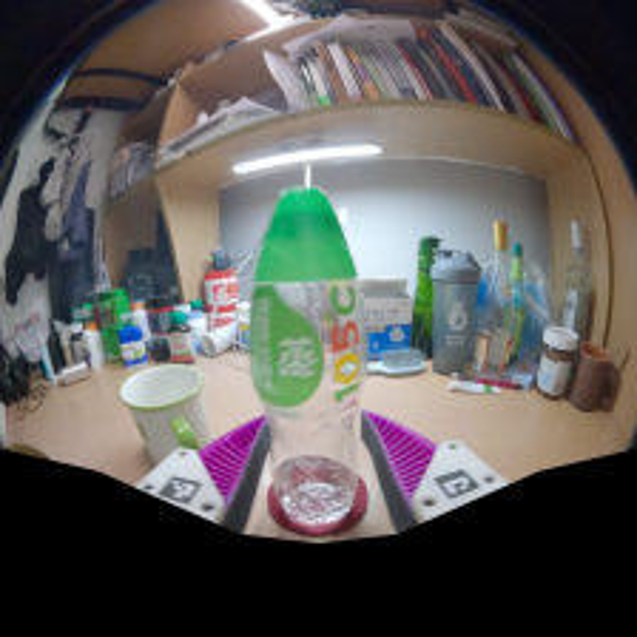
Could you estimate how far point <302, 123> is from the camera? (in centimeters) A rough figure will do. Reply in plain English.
From the look of it, point <302, 123> is 32 centimetres from the camera.
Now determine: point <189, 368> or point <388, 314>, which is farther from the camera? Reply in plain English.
Of point <189, 368> and point <388, 314>, the more remote from the camera is point <388, 314>.
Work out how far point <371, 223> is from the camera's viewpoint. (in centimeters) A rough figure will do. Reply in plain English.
The distance between the lens and point <371, 223> is 62 centimetres.
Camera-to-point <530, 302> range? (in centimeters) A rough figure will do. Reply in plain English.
Point <530, 302> appears at a camera distance of 35 centimetres.
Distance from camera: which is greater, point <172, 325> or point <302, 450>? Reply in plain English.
When point <172, 325> and point <302, 450> are compared by camera distance, the farther is point <172, 325>.
